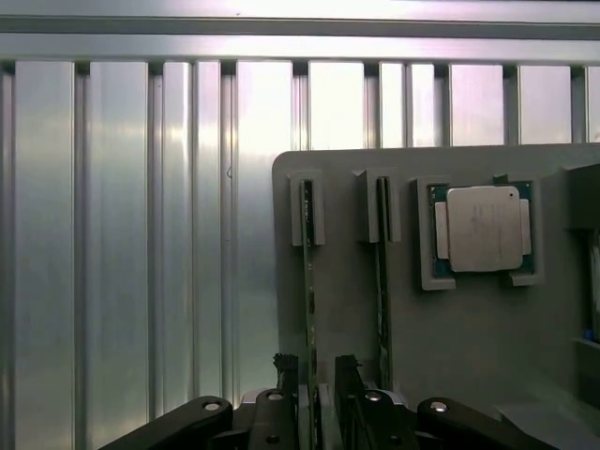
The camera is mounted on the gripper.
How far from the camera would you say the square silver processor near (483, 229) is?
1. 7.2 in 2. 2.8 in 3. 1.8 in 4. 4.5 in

1

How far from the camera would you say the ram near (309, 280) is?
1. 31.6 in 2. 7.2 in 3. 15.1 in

2

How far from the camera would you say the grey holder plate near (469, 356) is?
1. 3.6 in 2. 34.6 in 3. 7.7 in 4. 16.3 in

3

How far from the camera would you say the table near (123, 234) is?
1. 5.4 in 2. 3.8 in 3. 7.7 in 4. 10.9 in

3

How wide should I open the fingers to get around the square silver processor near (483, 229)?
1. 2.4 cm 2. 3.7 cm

2

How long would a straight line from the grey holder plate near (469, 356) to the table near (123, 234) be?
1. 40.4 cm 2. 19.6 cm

2

